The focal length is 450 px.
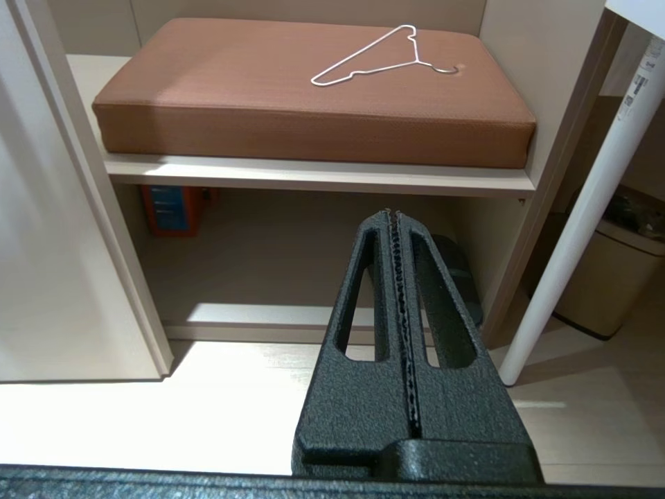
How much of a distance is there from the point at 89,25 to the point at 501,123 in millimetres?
951

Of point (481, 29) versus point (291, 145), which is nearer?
point (291, 145)

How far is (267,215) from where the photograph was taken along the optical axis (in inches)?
46.59

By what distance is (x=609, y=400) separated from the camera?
88.0cm

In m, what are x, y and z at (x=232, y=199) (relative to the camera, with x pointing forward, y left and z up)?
(1.225, 0.273, 0.136)

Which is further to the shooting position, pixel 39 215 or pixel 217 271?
pixel 217 271

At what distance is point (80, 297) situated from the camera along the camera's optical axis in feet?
2.440

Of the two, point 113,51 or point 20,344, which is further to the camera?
point 113,51

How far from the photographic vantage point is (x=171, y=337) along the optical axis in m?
0.973

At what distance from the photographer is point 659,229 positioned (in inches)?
31.48

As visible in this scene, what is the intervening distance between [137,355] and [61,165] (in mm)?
408

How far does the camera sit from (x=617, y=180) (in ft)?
1.844

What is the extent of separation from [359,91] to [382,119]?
7.8 cm

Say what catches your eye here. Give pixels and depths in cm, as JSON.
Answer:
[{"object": "bin", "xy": [618, 259], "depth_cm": 85.5}]

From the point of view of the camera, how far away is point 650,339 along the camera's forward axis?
0.989 m

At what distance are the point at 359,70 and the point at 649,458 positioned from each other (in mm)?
887

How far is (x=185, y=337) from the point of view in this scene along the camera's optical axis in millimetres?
974

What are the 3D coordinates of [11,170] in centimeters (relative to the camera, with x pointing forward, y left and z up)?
(58.7, 41.7, 10.3)
